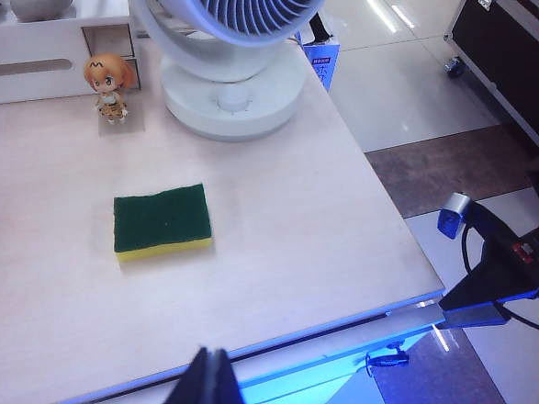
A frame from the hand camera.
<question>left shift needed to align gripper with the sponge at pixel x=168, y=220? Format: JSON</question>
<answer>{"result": true}</answer>
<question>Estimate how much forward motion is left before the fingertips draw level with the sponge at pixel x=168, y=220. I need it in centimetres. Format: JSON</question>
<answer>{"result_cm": 31.6}</answer>
